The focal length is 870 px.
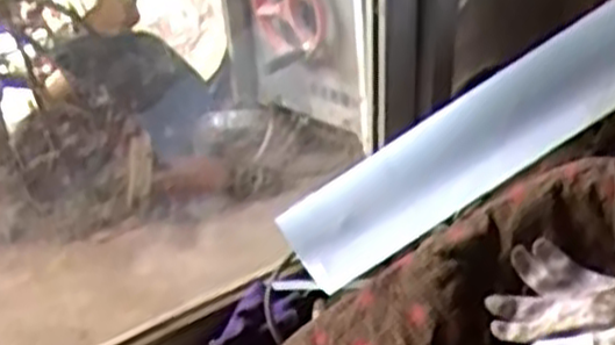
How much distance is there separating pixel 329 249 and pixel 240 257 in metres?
0.385

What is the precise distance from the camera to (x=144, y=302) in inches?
55.19

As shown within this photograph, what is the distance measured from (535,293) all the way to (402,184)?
21.1 cm

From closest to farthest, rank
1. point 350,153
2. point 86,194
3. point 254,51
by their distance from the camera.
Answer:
point 86,194, point 350,153, point 254,51

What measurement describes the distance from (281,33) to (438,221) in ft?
2.056

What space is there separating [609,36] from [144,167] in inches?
30.09

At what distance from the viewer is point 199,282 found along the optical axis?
1435mm

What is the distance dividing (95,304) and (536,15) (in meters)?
0.846

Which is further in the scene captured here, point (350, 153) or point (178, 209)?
point (350, 153)

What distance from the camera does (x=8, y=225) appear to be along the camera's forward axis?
104.6 centimetres

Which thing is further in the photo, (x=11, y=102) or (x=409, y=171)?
(x=11, y=102)

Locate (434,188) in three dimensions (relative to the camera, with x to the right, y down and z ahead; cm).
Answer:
(15.9, 2.0, 108.4)

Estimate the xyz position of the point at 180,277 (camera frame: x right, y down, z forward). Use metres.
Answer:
(-0.206, 0.170, 1.435)

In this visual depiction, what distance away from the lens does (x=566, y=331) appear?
922 mm

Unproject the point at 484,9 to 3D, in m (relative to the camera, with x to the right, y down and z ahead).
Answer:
(0.270, -0.249, 1.312)

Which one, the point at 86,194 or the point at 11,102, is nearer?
the point at 86,194

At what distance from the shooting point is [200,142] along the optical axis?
174.9 cm

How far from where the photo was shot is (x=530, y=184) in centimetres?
99.8

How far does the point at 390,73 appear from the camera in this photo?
3.894ft

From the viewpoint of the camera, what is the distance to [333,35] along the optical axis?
4.820 ft

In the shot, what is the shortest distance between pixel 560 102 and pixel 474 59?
24.4 centimetres

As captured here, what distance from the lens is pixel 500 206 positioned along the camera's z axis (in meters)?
0.970

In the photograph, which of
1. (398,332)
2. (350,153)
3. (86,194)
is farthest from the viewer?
(350,153)
